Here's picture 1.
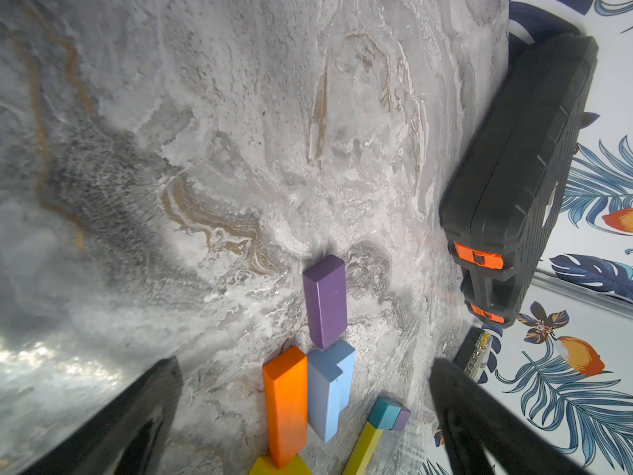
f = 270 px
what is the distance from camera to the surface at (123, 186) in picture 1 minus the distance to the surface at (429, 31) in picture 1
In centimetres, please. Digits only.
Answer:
-11.0
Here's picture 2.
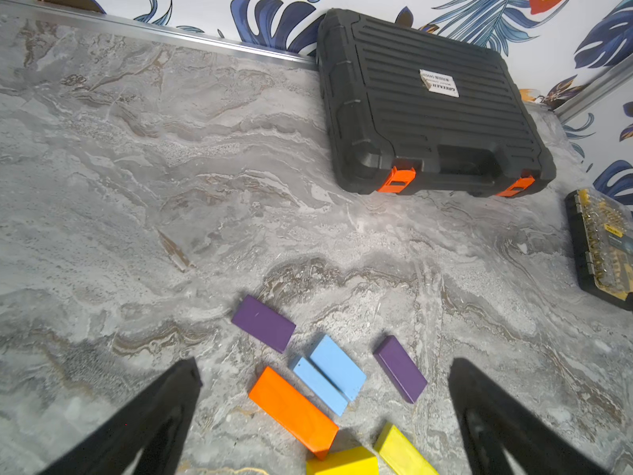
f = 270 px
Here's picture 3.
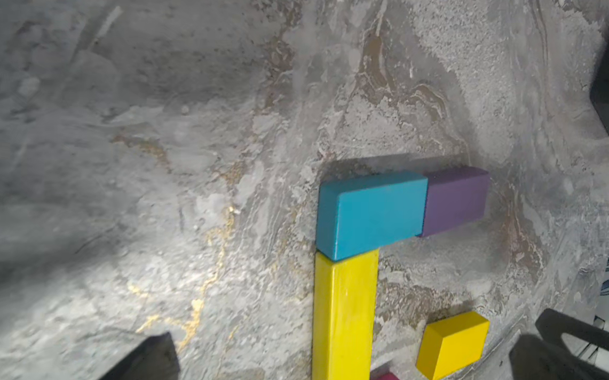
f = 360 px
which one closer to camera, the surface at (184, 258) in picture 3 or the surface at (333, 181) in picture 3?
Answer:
surface at (184, 258) in picture 3
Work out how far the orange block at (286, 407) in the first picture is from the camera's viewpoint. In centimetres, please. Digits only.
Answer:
18.9
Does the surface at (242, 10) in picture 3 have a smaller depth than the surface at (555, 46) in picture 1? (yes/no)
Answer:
yes
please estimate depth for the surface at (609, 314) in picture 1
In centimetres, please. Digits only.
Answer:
72.5
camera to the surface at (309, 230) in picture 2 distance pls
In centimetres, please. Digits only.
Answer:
33.8
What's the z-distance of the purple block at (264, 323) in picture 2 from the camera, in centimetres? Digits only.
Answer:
27.3
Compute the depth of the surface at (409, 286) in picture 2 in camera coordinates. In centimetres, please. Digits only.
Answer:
35.2
